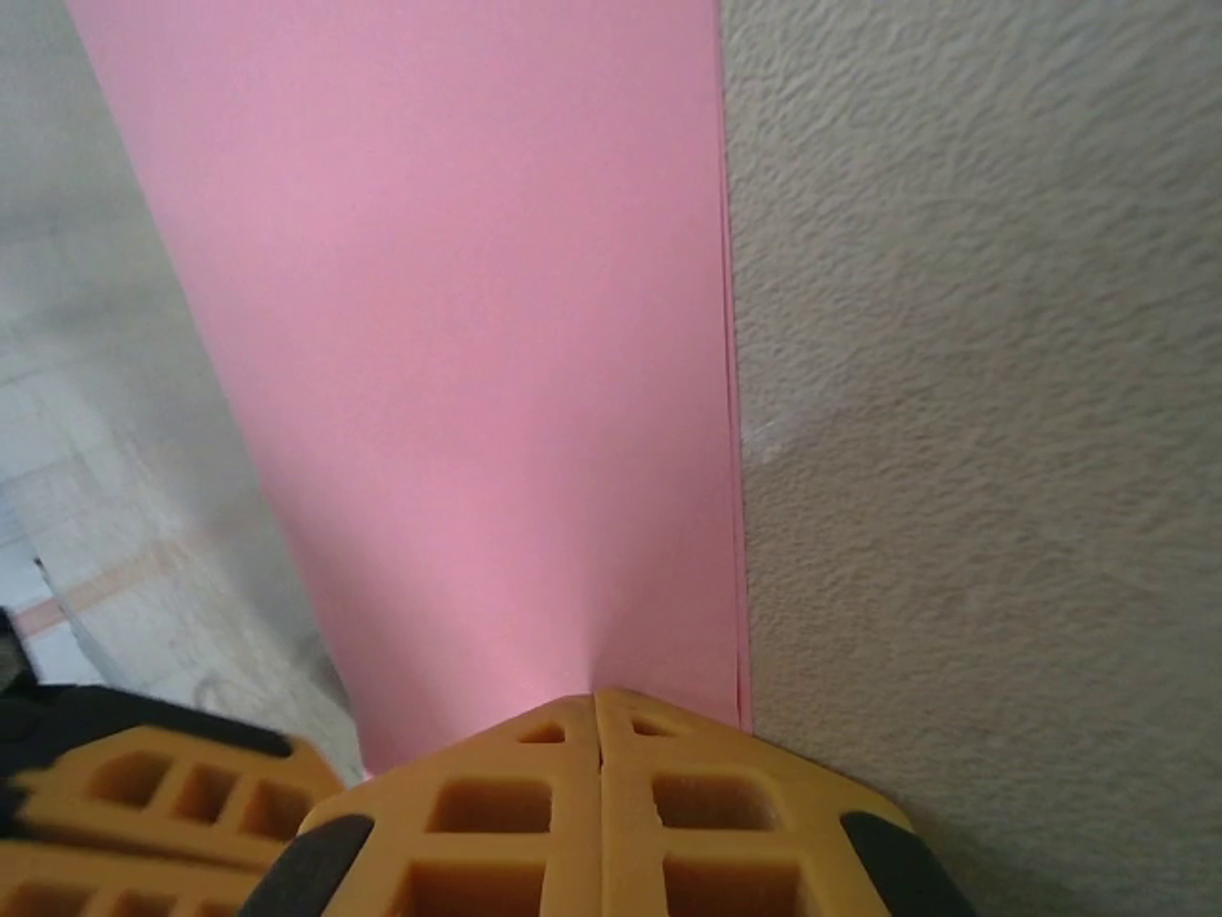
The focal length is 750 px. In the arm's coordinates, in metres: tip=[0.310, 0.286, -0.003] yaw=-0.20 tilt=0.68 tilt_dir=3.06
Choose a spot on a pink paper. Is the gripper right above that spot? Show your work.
Pink paper: pixel (440, 214)
Where the gripper would land: (612, 725)
Offset right in the picture ≈ -0.018 m
Offset up in the picture ≈ 0.061 m
Picture right, in the arm's axes = (cos(yaw), sin(yaw)) = (cos(-0.20), sin(-0.20)) = (0.980, -0.199)
Picture up, in the arm's axes = (-sin(yaw), cos(yaw)) = (0.199, 0.980)
Move = offset right * picture right + offset up * picture up = -0.018 * (0.980, -0.199) + 0.061 * (0.199, 0.980) = (-0.006, 0.063) m
New position = tip + move = (0.310, 0.286) + (-0.006, 0.063) = (0.304, 0.349) m
Length of the move = sqrt((-0.006)^2 + 0.063^2) = 0.063 m
Lined up (within 0.02 m)? 0.063 >= 0.02, so no
